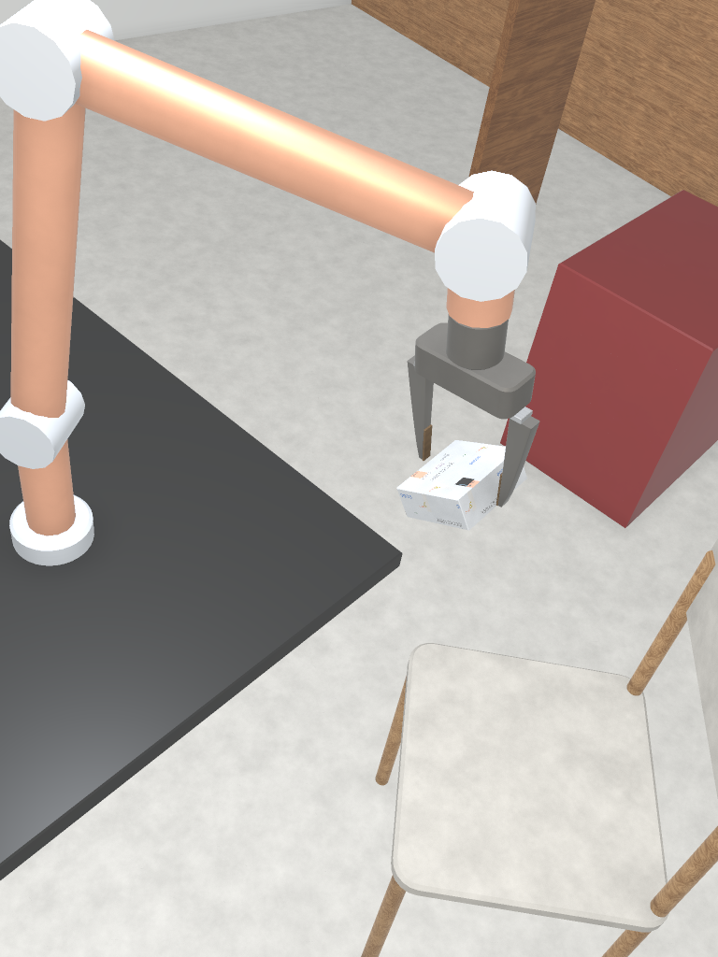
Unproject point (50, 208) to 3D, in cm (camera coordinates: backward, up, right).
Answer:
(-82.5, 23.0, -26.3)

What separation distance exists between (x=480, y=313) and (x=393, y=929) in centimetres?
140.8

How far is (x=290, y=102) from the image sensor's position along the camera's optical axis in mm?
4183

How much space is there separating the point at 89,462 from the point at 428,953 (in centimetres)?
114.1

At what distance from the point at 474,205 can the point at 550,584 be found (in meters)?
1.823

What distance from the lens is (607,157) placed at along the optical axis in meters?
4.216

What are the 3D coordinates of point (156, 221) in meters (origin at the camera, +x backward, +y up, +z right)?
(-3.383, 0.896, -0.707)

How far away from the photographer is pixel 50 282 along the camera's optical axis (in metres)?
0.881

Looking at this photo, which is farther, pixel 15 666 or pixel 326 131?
pixel 15 666

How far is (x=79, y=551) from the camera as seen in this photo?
45.35 inches

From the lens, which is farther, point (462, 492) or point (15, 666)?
point (15, 666)

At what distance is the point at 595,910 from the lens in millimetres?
1416

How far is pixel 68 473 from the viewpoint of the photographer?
109.3 centimetres

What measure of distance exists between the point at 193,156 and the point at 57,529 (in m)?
2.931

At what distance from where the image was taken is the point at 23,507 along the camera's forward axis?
1.158m

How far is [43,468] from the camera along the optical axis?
3.466ft

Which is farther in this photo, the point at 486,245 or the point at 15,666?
the point at 15,666
